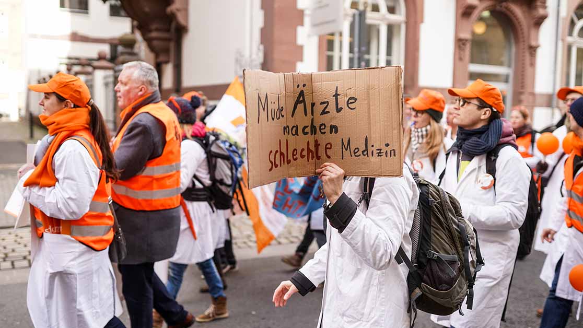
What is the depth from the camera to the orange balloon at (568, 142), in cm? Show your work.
Edge pixels: (569, 131), (568, 154)
True size across the line of sight ≈ 16.1 cm
Size in the image = √((569 - 568)² + (154 - 131)²) = 23 px
Focal length ≈ 560 px
Depth = focal length × true size / size in the image = 560 × 16.1 / 23 = 392.0 cm
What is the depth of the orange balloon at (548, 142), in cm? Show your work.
Edge pixels: (536, 143), (559, 143)
True size across the line of sight ≈ 23.2 cm
Size in the image = 559 - 536 = 23 px
Depth = focal length × true size / size in the image = 560 × 23.2 / 23 = 564.9 cm
